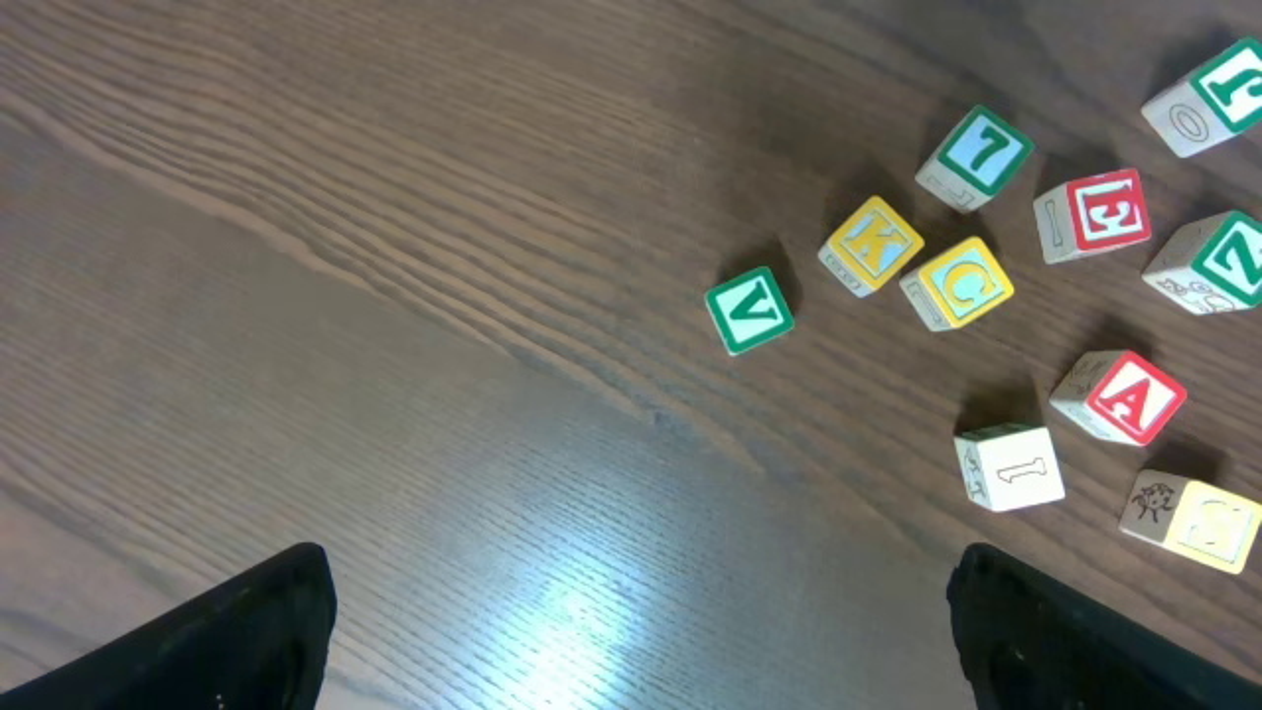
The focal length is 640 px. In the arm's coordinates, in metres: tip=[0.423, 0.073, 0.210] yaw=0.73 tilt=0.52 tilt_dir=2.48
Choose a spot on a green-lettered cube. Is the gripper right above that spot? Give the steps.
Green-lettered cube: pixel (746, 304)
Spot straight below the gripper: (677, 450)
Offset right in the picture ≈ 0.030 m
Offset up in the picture ≈ 0.067 m
Picture right, in the arm's axes = (cos(yaw), sin(yaw)) = (cos(0.73), sin(0.73)) = (0.745, 0.667)
Picture up, in the arm's axes = (-sin(yaw), cos(yaw)) = (-0.667, 0.745)
Move = offset right × picture right + offset up × picture up = 0.030 × (0.745, 0.667) + 0.067 × (-0.667, 0.745) = (-0.022, 0.070) m
Goal = tip + move = (0.423, 0.073) + (-0.022, 0.070) = (0.401, 0.143) m
Distance to move = √((-0.022)² + 0.070²) = 0.073 m
Lined up (within 0.02 m)? 0.073 ≥ 0.02, so no
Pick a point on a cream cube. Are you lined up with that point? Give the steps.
Cream cube: pixel (1186, 515)
Spot straight below the gripper: (677, 450)
Offset right in the picture ≈ 0.206 m
Offset up in the picture ≈ -0.018 m
Picture right, in the arm's axes = (cos(yaw), sin(yaw)) = (cos(0.73), sin(0.73)) = (0.745, 0.667)
Picture up, in the arm's axes = (-sin(yaw), cos(yaw)) = (-0.667, 0.745)
Move = offset right × picture right + offset up × picture up = 0.206 × (0.745, 0.667) + (-0.018) × (-0.667, 0.745) = (0.165, 0.124) m
Goal = tip + move = (0.423, 0.073) + (0.165, 0.124) = (0.588, 0.197) m
Distance to move = √(0.165² + 0.124²) = 0.206 m
Lined up (within 0.02 m)? 0.206 ≥ 0.02, so no
